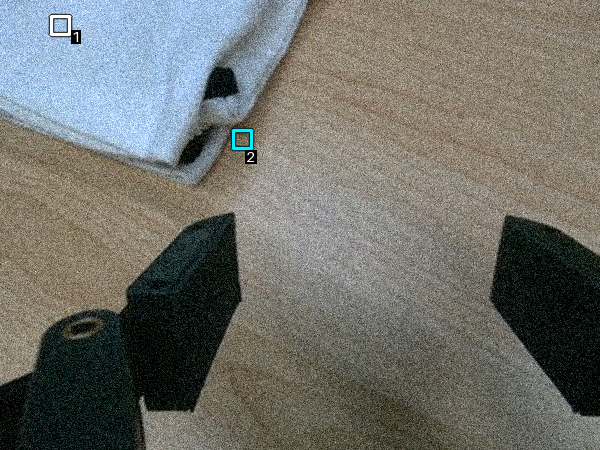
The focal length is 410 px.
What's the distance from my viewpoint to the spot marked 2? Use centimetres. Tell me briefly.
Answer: Close to 16.6 centimetres.
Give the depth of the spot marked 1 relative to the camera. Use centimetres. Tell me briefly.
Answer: 17.9 centimetres from the camera.
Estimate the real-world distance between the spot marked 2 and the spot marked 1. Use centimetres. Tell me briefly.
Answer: Close to 9.5 centimetres.
